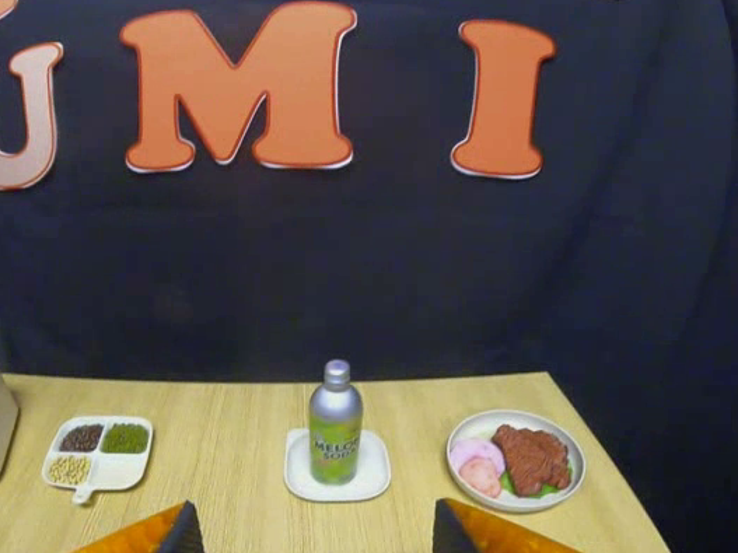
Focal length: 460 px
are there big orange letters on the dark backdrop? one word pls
Yes
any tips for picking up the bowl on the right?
Grip it by the rim and keep it level so the food doesn't slide out.
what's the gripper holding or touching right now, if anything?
Nothing, the jaws are open and empty.
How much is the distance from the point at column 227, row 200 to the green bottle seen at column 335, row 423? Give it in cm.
40.9 cm.
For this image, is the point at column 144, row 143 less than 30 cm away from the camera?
No.
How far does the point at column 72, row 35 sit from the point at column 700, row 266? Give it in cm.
120.7 cm.
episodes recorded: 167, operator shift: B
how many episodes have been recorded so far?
167 episodes
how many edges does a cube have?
12 edges
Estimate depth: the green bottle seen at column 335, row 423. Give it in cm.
46.3 cm.
